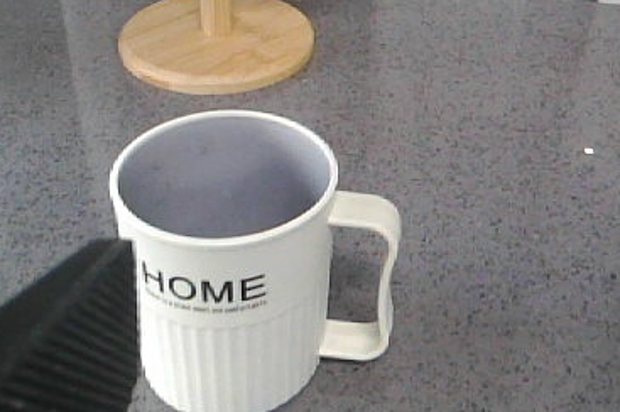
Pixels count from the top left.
Distance from the fingertips to the cup at [227, 196]: 25.8 centimetres.
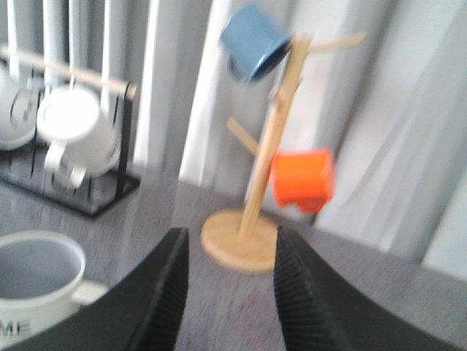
Distance from the fingertips to the cup at [255, 42]: 36.8 centimetres.
